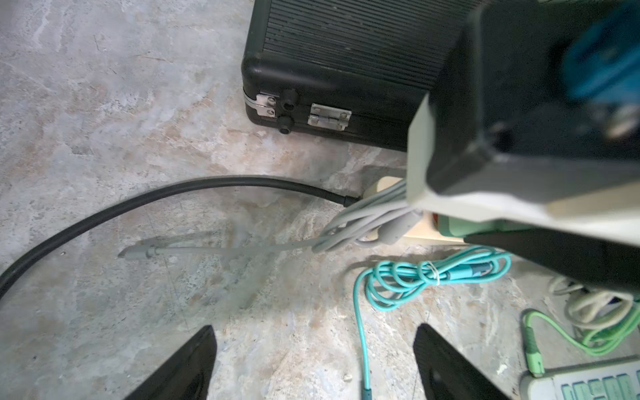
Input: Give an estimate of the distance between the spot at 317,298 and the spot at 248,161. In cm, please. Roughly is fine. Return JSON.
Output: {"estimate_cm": 12}
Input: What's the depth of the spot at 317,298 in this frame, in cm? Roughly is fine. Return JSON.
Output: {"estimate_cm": 17}
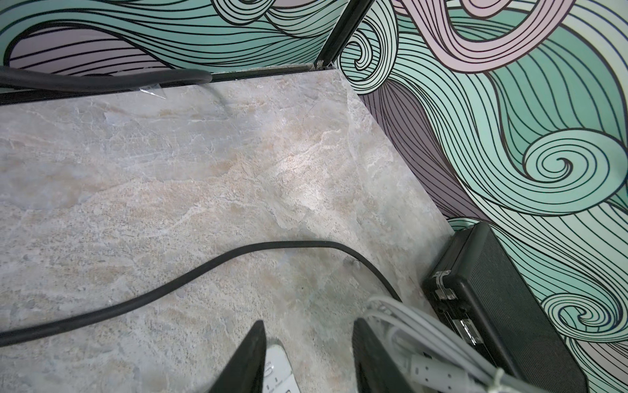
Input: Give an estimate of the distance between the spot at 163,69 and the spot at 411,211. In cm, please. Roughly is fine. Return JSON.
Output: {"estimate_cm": 44}
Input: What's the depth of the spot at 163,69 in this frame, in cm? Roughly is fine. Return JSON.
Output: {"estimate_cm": 29}
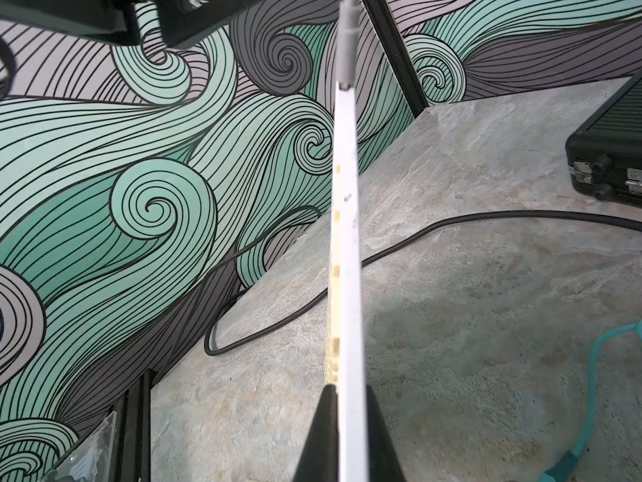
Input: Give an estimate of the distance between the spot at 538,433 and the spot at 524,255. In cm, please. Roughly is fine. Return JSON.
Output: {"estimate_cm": 14}
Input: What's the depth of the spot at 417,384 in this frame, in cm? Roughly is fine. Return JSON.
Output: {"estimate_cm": 26}
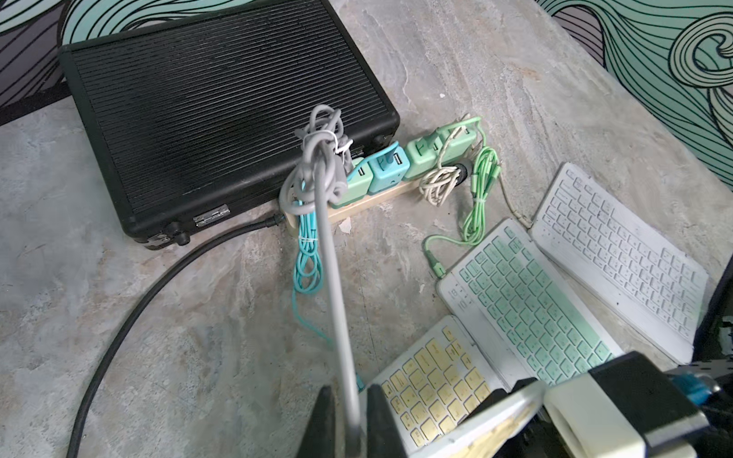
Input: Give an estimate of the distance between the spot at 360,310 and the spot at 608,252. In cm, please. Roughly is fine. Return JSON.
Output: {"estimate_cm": 36}
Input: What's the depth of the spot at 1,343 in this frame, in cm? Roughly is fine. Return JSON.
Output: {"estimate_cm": 25}
